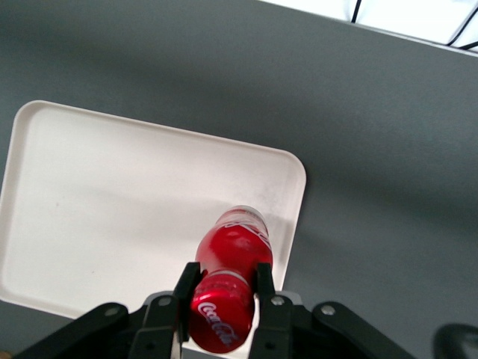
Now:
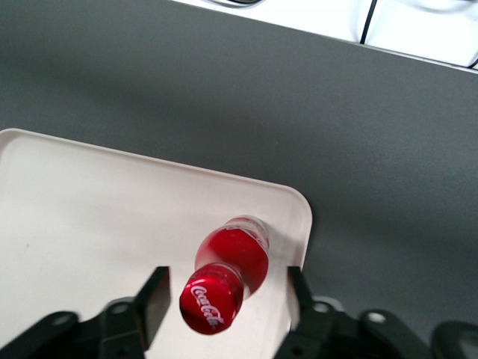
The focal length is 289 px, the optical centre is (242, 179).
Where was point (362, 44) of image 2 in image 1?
[353, 23]
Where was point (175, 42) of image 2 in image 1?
[184, 20]
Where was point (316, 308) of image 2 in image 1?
on the gripper
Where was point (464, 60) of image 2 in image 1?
[443, 38]
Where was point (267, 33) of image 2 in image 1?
[267, 12]
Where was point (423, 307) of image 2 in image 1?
[399, 253]
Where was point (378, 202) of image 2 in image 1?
[363, 165]
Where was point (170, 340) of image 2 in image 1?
hidden
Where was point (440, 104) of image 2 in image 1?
[420, 78]
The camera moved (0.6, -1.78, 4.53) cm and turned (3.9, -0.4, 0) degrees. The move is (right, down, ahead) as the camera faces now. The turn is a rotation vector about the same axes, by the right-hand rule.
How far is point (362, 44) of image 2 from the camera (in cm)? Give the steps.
Same point in image 1: (353, 23)
Lens distortion: small
With the camera's turn undone = (353, 23) rotated by (-3.9, 0.4, 0) degrees = (352, 47)
Parallax in x = 352 − 362 = -10 px
Pixels from centre = 352 − 242 = 110 px
Depth = (focal length × move right − pixels from centre × move ahead) ÷ parallax = (289 × 0.6 − 110 × 4.53) ÷ (-10) = (173.4 − 498.3) ÷ (-10) = -324.9 ÷ (-10) = 32.5 cm
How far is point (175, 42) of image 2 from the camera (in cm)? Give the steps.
Same point in image 1: (184, 20)
Lens distortion: small
With the camera's turn undone = (184, 20) rotated by (-3.9, 0.4, 0) degrees = (188, 45)
Parallax in x = 188 − 175 = 13 px
Pixels from centre = 188 − 242 = -54 px
Depth = (focal length × move right − pixels from centre × move ahead) ÷ parallax = (289 × 0.6 − (-54) × 4.53) ÷ 13 = (173.4 − (-244.62)) ÷ 13 = 418.02 ÷ 13 = 32.2 cm
